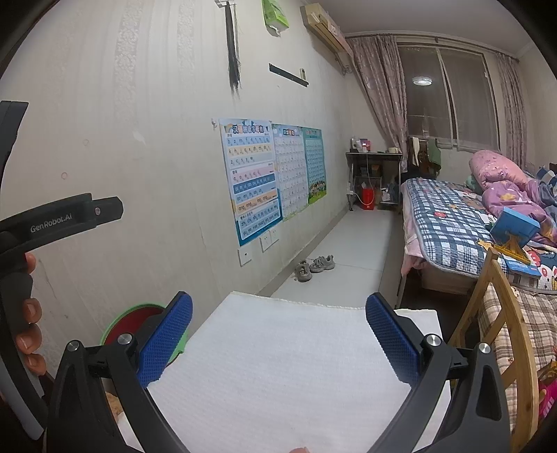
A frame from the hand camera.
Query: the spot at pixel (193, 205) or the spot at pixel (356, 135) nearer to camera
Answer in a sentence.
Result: The nearer to the camera, of the spot at pixel (193, 205) and the spot at pixel (356, 135), is the spot at pixel (193, 205).
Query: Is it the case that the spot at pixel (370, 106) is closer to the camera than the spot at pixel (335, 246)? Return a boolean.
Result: false
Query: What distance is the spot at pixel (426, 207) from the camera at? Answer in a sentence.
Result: The z-distance from the camera to the spot at pixel (426, 207) is 93.2 centimetres.
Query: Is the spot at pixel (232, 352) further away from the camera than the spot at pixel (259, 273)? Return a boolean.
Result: false
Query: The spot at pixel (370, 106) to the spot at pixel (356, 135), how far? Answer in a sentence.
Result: The distance separating the spot at pixel (370, 106) and the spot at pixel (356, 135) is roughly 48.5 centimetres.
